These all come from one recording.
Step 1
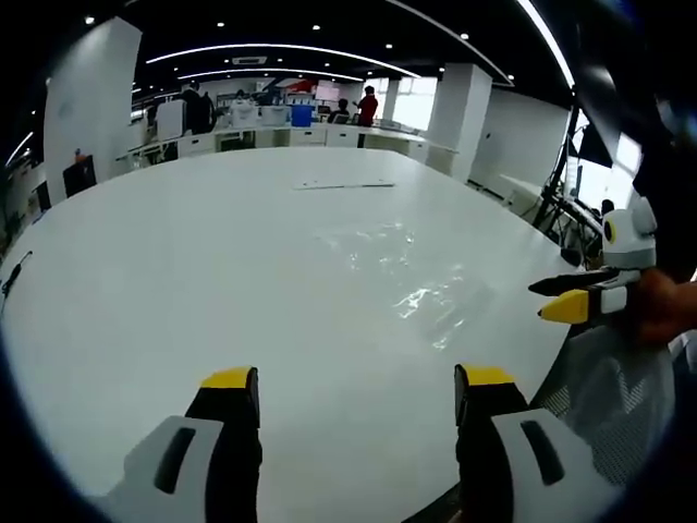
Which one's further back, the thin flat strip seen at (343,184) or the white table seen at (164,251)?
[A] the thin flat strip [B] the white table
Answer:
A
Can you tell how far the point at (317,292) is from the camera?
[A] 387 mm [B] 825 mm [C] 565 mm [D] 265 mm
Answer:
D
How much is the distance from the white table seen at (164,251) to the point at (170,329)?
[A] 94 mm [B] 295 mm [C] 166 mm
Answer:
C
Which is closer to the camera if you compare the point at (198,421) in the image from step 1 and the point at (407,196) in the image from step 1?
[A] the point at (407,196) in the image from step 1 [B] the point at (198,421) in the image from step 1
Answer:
B
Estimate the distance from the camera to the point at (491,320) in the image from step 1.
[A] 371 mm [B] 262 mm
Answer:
B
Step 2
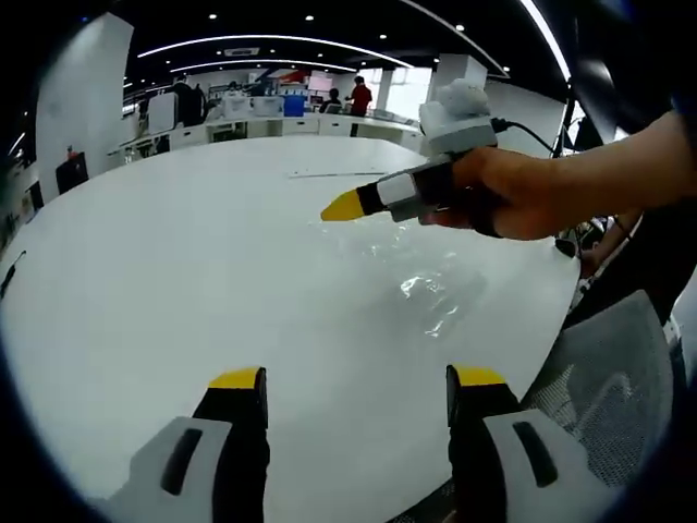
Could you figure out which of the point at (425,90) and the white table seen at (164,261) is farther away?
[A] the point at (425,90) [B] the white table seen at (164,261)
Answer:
A
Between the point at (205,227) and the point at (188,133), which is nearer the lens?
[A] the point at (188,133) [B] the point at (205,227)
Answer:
B
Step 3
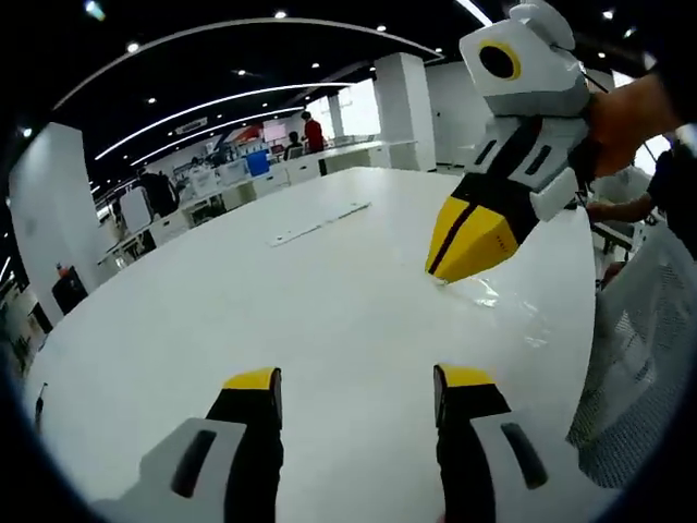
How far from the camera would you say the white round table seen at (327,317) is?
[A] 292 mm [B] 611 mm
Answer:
A
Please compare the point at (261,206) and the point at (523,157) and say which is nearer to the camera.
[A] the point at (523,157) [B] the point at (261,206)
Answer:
A
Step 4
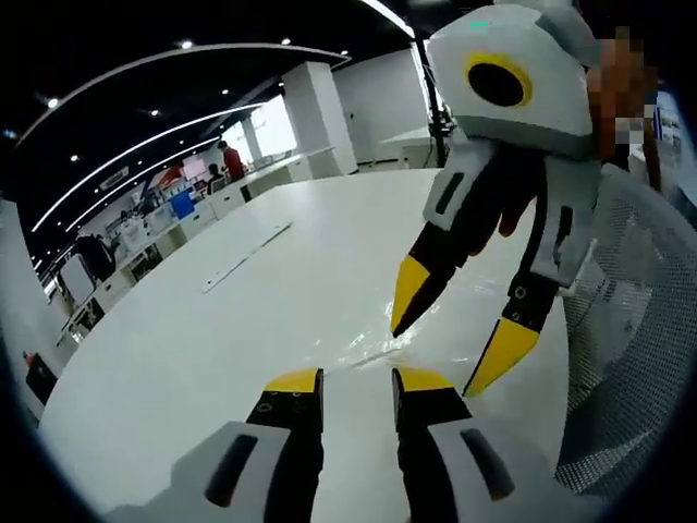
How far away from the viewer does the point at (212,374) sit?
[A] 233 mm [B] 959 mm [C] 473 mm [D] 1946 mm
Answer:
A
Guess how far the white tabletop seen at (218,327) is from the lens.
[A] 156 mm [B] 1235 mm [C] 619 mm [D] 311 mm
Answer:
D
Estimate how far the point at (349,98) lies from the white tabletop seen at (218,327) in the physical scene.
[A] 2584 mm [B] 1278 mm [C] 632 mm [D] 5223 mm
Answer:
D
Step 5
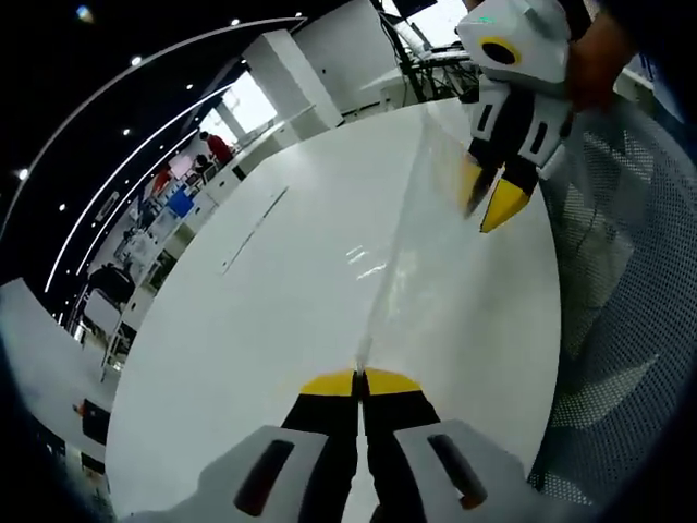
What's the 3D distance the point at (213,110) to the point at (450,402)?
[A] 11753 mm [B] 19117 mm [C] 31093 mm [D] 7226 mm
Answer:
D
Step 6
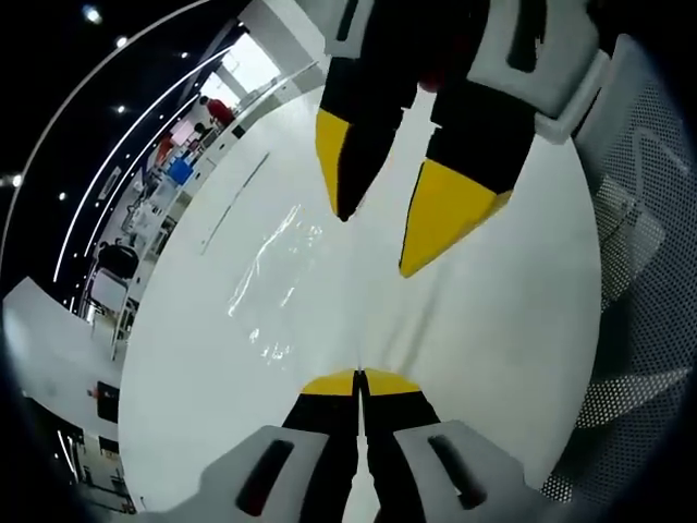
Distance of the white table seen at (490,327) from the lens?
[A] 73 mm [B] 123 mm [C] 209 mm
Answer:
B
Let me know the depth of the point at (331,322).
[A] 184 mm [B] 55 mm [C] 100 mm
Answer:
A
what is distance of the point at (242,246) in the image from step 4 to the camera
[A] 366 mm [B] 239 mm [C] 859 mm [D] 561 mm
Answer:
D
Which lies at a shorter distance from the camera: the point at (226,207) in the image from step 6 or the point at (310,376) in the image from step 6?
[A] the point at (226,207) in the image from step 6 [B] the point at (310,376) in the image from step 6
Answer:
B
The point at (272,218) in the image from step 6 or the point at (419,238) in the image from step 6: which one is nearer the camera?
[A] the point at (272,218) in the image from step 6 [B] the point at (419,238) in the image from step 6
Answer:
B
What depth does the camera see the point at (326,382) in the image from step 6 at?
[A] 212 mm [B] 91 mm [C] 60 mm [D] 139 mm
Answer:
B
